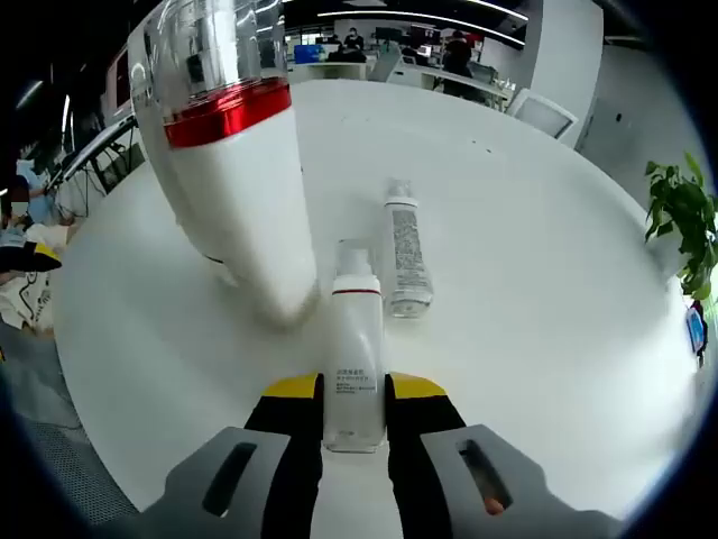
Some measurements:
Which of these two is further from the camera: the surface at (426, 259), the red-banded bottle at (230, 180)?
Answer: surface at (426, 259)
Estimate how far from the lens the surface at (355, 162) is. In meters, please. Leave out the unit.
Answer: 0.270
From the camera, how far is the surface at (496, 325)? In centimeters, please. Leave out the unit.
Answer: 14.5
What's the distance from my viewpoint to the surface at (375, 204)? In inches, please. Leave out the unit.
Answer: 8.6
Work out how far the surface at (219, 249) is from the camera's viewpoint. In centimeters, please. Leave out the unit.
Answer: 9.2
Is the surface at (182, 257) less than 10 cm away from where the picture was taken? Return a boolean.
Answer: false
